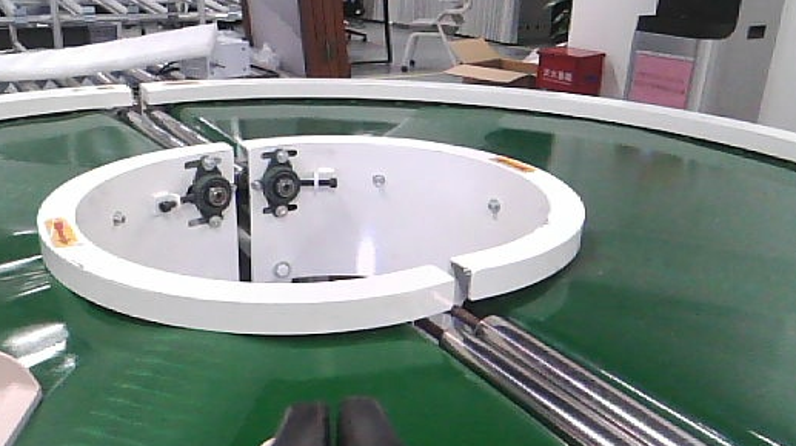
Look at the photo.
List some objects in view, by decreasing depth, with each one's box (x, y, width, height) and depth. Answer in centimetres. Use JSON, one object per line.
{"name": "small white object", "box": [253, 43, 27, 28], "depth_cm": 216.9}
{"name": "white curved plastic frame", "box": [37, 137, 548, 198], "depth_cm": 116.6}
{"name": "black round knob", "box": [273, 171, 27, 32], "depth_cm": 115.2}
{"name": "black round knob", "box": [202, 175, 30, 36], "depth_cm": 109.0}

